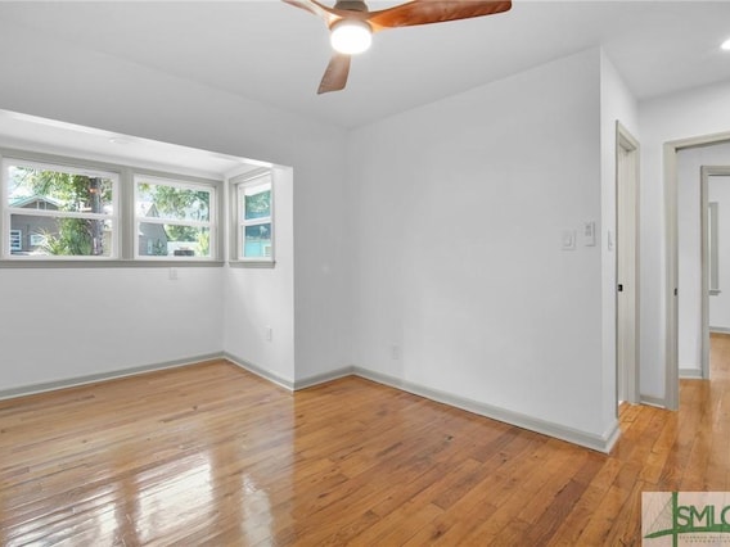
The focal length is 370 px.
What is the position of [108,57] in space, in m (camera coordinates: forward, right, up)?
(2.41, -1.68, 1.41)

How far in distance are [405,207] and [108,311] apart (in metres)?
3.25

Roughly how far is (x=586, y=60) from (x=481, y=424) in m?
2.54

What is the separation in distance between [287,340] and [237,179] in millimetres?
2122

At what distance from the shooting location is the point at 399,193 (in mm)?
3468

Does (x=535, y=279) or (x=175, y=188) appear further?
(x=175, y=188)

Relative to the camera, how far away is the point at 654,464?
2.17m

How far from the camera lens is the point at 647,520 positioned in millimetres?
1707

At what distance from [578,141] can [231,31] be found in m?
2.25

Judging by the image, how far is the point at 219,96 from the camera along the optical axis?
116 inches

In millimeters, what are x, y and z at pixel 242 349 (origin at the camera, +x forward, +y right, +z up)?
(4329, -1437, -896)

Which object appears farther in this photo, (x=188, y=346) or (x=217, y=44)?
(x=188, y=346)

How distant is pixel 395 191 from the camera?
3500mm

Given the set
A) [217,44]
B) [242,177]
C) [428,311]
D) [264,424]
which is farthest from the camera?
[242,177]

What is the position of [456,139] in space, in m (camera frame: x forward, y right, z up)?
(3.04, 0.75, 1.10)

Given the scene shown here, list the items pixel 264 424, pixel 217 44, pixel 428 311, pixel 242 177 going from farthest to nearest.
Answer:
pixel 242 177 > pixel 428 311 > pixel 264 424 > pixel 217 44

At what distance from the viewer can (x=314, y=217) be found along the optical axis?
3.65m

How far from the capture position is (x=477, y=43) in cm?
230

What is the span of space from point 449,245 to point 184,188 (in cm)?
330

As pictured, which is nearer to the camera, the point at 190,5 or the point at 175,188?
the point at 190,5

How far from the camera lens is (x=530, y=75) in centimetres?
261

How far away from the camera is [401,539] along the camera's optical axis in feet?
5.25

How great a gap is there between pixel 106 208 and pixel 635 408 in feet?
17.5
